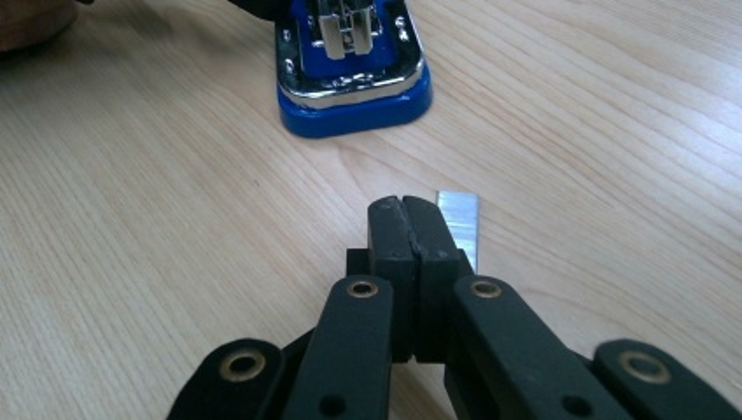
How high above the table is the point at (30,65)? The point at (30,65) is 0.0 cm above the table.
